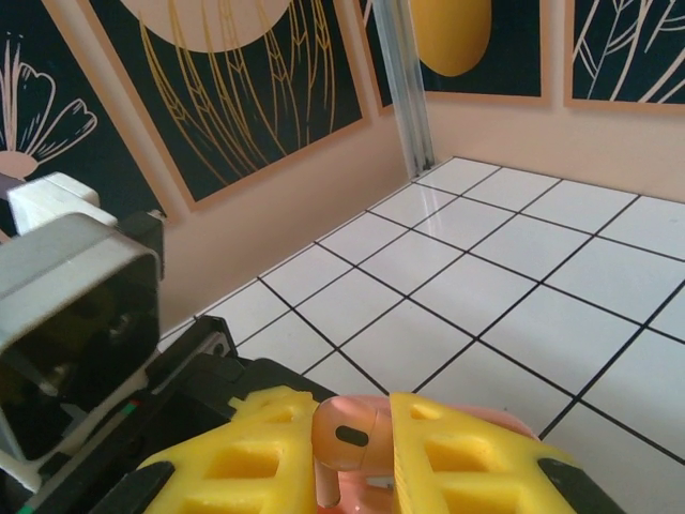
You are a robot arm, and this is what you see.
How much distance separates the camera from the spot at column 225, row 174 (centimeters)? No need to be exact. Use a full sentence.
The estimated depth of the spot at column 225, row 174 from the camera is 61 cm.
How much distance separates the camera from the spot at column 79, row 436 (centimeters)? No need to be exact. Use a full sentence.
The estimated depth of the spot at column 79, row 436 from the camera is 12 cm.
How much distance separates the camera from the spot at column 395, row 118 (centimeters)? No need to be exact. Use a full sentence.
The estimated depth of the spot at column 395, row 118 from the camera is 74 cm.
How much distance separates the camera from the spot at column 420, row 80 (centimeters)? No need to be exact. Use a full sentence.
The estimated depth of the spot at column 420, row 80 from the camera is 70 cm.
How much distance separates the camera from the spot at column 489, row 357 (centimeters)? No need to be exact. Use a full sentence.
The estimated depth of the spot at column 489, row 357 from the camera is 38 cm.
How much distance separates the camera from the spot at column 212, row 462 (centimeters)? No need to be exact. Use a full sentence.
The estimated depth of the spot at column 212, row 462 from the camera is 7 cm.
